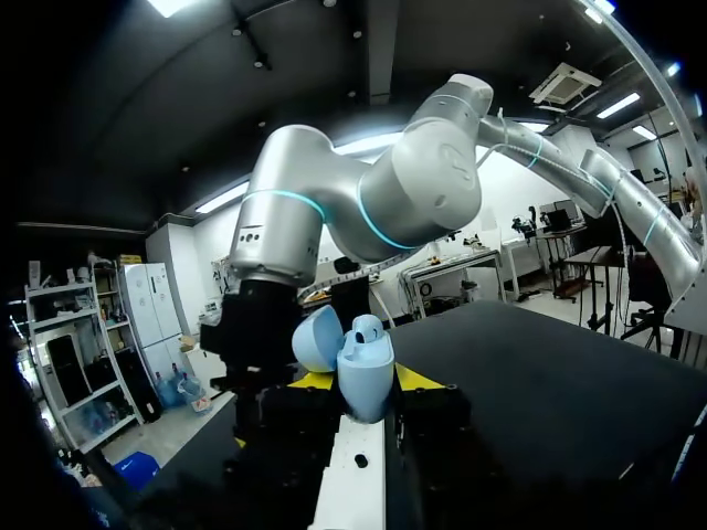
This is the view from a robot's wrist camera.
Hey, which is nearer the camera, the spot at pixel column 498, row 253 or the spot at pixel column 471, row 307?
The spot at pixel column 471, row 307

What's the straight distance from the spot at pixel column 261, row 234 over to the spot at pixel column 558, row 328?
0.47 meters

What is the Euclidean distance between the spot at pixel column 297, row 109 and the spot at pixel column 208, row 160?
1.60 meters

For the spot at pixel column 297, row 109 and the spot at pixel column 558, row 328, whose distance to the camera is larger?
The spot at pixel column 297, row 109

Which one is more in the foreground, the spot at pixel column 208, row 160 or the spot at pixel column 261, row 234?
The spot at pixel column 261, row 234

